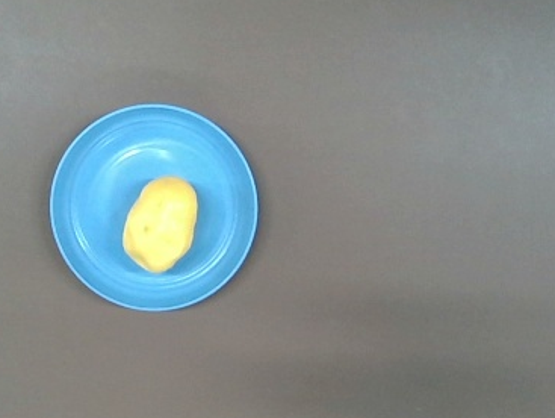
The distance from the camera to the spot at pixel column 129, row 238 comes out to fifty-four centimetres.
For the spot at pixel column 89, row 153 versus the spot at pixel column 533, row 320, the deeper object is the spot at pixel column 533, row 320.
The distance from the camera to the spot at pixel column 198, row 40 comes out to fifty-seven centimetres.
